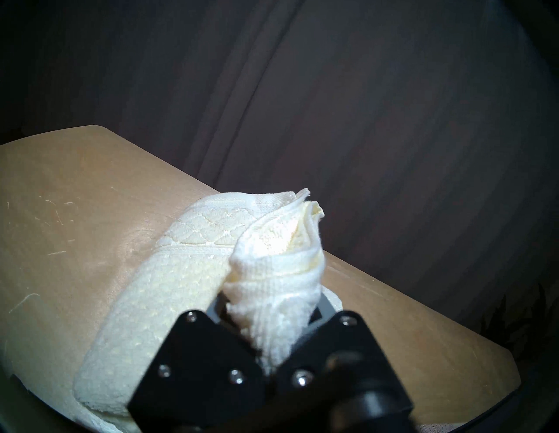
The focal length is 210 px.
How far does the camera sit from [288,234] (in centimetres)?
11.7

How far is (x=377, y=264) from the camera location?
937 mm

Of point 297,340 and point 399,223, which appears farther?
point 399,223

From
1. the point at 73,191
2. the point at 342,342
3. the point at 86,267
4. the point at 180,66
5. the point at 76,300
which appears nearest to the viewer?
the point at 342,342

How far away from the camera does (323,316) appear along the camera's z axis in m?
0.082

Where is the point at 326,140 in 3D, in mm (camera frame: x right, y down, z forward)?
(191, -281, 788)

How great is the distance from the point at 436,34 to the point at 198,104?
3.080ft

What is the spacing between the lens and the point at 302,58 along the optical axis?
27.36 inches

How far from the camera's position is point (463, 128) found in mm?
662

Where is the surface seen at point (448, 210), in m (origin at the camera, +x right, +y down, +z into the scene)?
(0.700, -0.019, 0.781)

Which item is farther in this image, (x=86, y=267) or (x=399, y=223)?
(x=399, y=223)

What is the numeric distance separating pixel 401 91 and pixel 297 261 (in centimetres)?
85.3

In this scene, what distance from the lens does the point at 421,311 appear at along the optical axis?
0.357 m

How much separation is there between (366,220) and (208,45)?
36.83 inches

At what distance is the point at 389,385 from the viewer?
4.9 centimetres

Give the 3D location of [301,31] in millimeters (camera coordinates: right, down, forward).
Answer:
(90, -644, 659)

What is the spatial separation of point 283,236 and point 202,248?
7.4 centimetres

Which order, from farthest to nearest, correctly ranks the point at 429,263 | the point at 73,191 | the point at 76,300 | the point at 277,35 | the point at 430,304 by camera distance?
the point at 430,304, the point at 429,263, the point at 277,35, the point at 73,191, the point at 76,300

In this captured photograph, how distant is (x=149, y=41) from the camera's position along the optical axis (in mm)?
729

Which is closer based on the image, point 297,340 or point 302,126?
point 297,340

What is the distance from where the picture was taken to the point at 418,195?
0.787m

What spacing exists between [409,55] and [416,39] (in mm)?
71

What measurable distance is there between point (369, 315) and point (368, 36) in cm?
84.9
